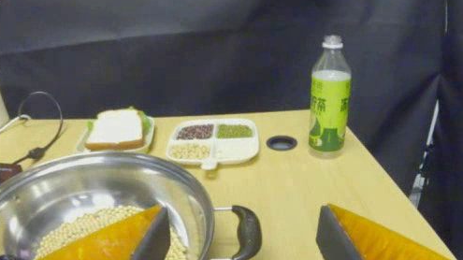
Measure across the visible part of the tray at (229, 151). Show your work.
Real size ≈ 16.9 cm
Edges: (167, 147), (259, 140)
Apparent size = √((259 - 167)² + (147 - 140)²) = 92 px
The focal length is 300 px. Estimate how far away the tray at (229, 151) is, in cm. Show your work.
Depth = focal length · real size / apparent size = 300 · 16.9 / 92 = 55.1 cm
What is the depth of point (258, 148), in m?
0.505
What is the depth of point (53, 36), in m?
0.720
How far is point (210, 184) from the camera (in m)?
0.428
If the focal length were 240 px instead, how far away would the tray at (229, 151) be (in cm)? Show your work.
Depth = focal length · real size / apparent size = 240 · 16.9 / 92 = 44.1 cm
